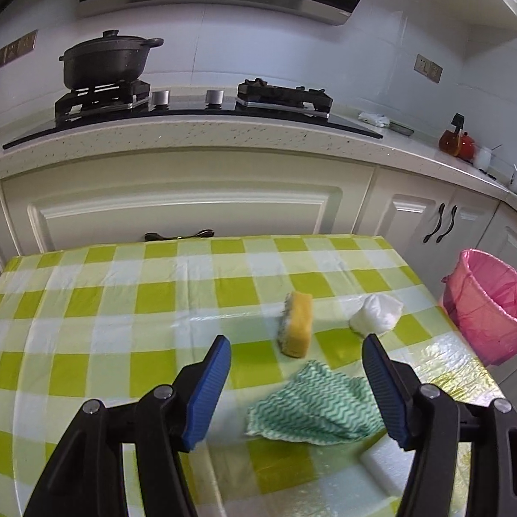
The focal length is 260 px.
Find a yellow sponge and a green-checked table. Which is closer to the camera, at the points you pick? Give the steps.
Yellow sponge: pixel (298, 320), depth ~ 27.7 cm
Green-checked table: pixel (84, 327), depth ~ 25.1 cm
Comparison: 25.1 < 27.7
Answer: green-checked table
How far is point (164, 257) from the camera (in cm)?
38.0
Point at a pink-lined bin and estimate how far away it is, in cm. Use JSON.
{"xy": [493, 308], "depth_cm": 34.5}
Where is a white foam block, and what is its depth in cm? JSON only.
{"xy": [387, 466], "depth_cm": 17.1}
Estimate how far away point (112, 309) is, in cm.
28.5
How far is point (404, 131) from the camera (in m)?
0.914
